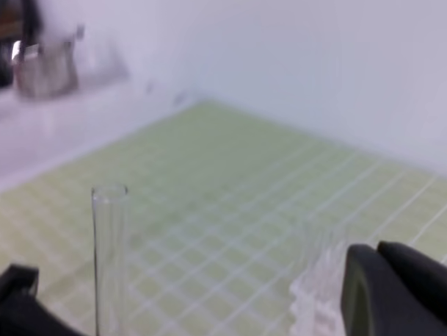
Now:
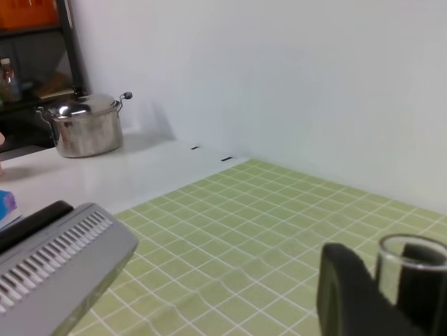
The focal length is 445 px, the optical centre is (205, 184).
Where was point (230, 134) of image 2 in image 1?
[180, 71]
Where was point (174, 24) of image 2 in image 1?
out of view
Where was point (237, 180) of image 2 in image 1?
[186, 117]
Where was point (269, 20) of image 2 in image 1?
out of view
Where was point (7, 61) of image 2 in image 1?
out of view
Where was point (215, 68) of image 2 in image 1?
[160, 5]
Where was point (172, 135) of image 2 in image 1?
[127, 70]
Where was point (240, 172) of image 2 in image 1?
[189, 109]
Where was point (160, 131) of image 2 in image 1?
[114, 68]
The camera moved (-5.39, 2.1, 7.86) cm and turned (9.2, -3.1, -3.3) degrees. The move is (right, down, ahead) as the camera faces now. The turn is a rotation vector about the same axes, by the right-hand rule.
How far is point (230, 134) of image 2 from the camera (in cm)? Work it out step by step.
Match in image 1: (180, 71)
Lens distortion: small
With the camera's turn undone = (180, 71) rotated by (-9.2, 3.1, 3.3) degrees = (209, 144)
Parallax in x = 209 - 230 = -21 px
Pixels from centre = 209 - 205 = 4 px
Depth = (focal length * move right - pixels from centre * move ahead) / parallax = (445 * (-5.39) - 4 * 7.86) / (-21) = (-2398.55 - 31.44) / (-21) = -2429.99 / (-21) = 115.7 cm
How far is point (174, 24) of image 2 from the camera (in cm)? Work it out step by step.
Match in image 1: out of view, so can't triangulate
Depth by eye ≈ 119.0 cm
